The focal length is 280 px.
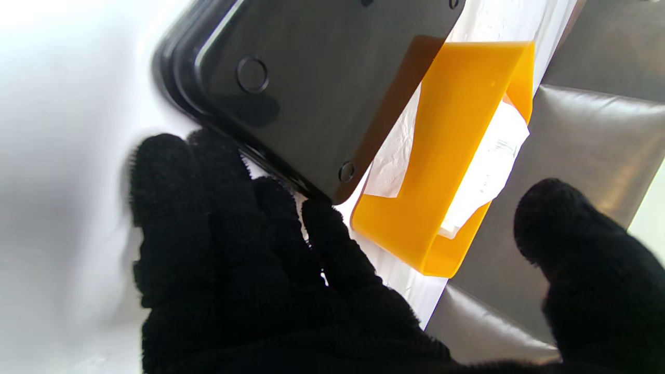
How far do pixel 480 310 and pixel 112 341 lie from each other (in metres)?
0.52

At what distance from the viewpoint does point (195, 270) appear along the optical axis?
0.08m

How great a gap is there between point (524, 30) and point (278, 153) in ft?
1.23

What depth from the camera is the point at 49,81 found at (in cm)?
7.7

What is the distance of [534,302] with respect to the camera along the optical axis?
0.43 metres

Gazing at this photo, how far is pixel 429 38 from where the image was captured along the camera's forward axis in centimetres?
18.1

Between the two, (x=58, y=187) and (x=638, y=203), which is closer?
(x=58, y=187)

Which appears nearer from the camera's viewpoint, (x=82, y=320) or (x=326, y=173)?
(x=82, y=320)

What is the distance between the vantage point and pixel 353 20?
5.15 inches

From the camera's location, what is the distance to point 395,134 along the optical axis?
19.7 cm

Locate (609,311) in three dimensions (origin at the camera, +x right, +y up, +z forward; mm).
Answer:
(68, -30, 68)

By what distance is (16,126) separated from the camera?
0.08 metres

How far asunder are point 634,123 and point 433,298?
40.0cm

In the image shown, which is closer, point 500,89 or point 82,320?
point 82,320

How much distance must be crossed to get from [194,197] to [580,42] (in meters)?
0.67

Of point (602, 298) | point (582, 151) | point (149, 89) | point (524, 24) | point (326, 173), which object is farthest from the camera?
point (582, 151)

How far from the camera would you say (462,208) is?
205 millimetres

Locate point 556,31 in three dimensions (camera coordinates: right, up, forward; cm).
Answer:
(36.6, 25.5, 45.5)

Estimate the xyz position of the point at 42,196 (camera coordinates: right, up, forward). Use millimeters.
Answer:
(-87, -2, 84)

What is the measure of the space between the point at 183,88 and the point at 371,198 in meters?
0.14

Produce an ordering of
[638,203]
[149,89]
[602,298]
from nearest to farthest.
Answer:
[602,298] → [149,89] → [638,203]

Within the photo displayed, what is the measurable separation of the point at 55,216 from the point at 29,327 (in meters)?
0.04

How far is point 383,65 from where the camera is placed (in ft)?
0.52
